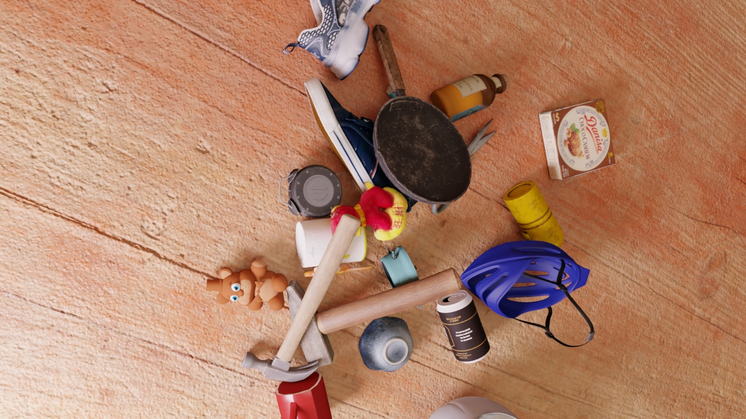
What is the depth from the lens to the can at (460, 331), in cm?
103.6
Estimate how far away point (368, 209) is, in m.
0.84
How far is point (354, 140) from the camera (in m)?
0.87
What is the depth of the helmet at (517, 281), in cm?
99.8
